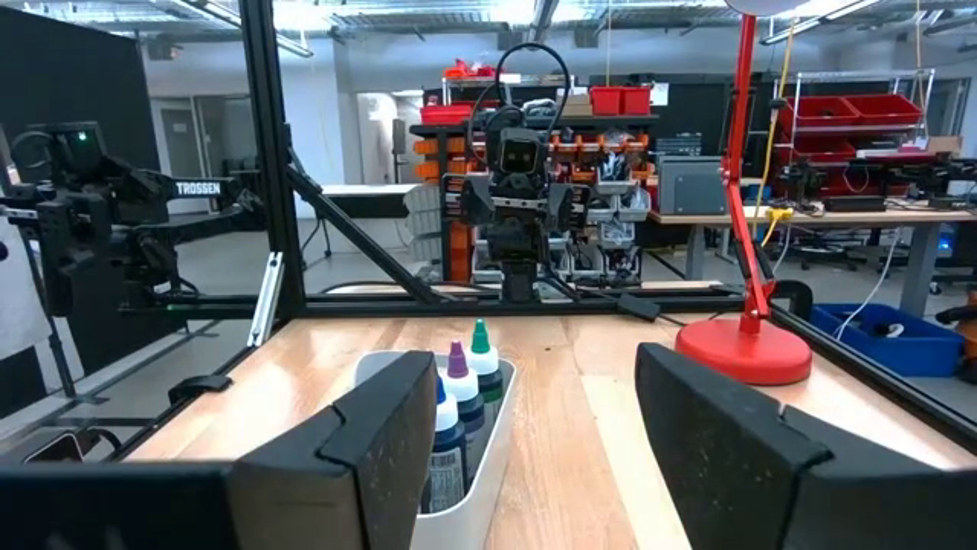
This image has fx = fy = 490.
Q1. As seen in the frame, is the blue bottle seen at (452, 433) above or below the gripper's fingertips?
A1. Below

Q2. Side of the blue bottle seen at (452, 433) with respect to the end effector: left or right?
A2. Left

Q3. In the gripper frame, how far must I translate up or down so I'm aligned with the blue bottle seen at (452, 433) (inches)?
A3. Down: 5.6 inches

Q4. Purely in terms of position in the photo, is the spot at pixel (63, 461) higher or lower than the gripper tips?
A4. Lower

